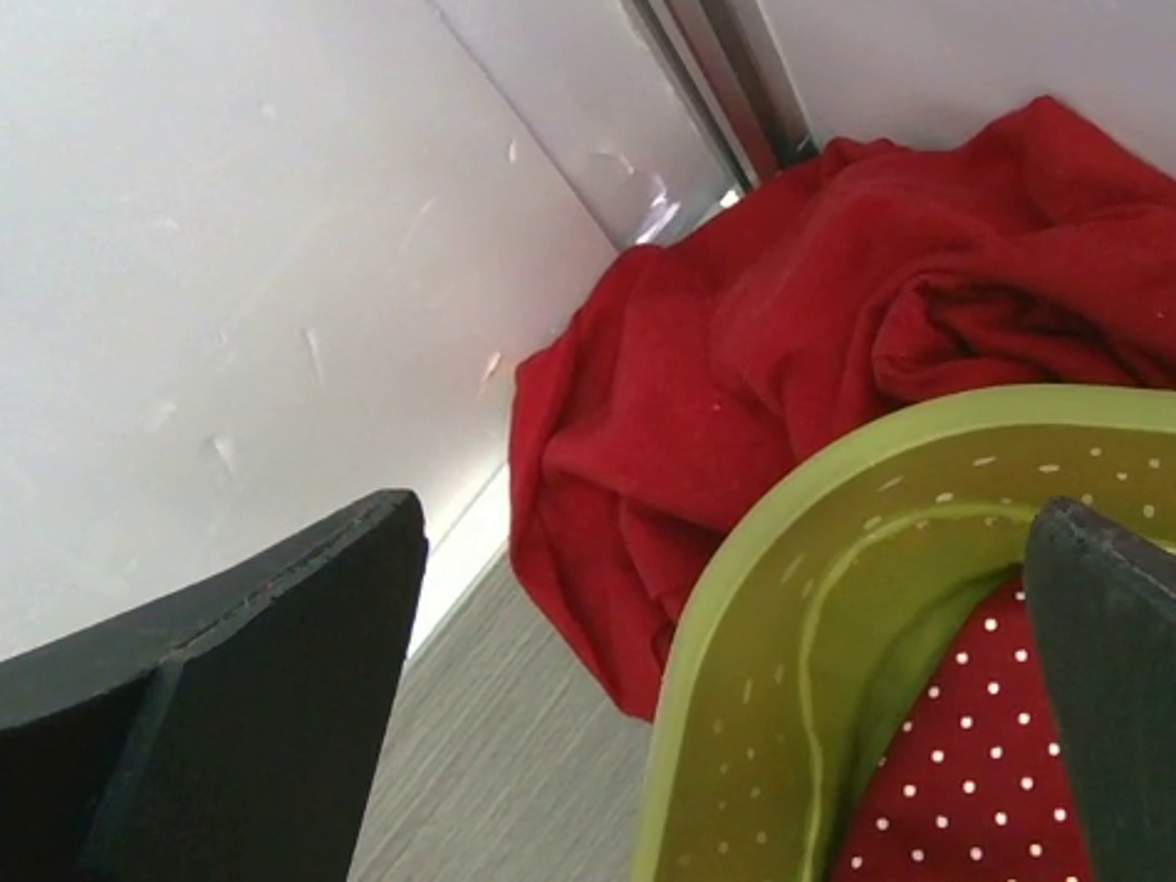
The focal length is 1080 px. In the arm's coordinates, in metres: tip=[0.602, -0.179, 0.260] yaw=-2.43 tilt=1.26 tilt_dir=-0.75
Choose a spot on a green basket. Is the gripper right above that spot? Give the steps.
Green basket: pixel (791, 625)
Going straight down, the gripper lands at: (920, 673)
Offset right in the image ≈ -0.016 m
Offset up in the image ≈ 0.002 m
Image right, in the arm's axes = (cos(yaw), sin(yaw)) = (cos(-2.43), sin(-2.43)) = (-0.757, -0.653)
Image up, in the arm's axes = (-sin(yaw), cos(yaw)) = (0.653, -0.757)
Move = offset right × image right + offset up × image up = -0.016 × (-0.757, -0.653) + 0.002 × (0.653, -0.757) = (0.013, 0.009) m
New position = tip + move = (0.602, -0.179) + (0.013, 0.009) = (0.615, -0.170) m
Distance to move = √(0.013² + 0.009²) = 0.016 m
Lined up (within 0.02 m)? 0.016 < 0.02, so yes
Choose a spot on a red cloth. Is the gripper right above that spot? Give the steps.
Red cloth: pixel (815, 353)
Going straight down, the gripper lands at: (920, 673)
Offset right in the image ≈ -0.013 m
Offset up in the image ≈ 0.077 m
Image right, in the arm's axes = (cos(yaw), sin(yaw)) = (cos(-2.43), sin(-2.43)) = (-0.757, -0.653)
Image up, in the arm's axes = (-sin(yaw), cos(yaw)) = (0.653, -0.757)
Move = offset right × image right + offset up × image up = -0.013 × (-0.757, -0.653) + 0.077 × (0.653, -0.757) = (0.060, -0.050) m
New position = tip + move = (0.602, -0.179) + (0.060, -0.050) = (0.662, -0.229) m
Distance to move = √(0.060² + (-0.050)²) = 0.078 m
Lined up (within 0.02 m)? 0.078 ≥ 0.02, so no
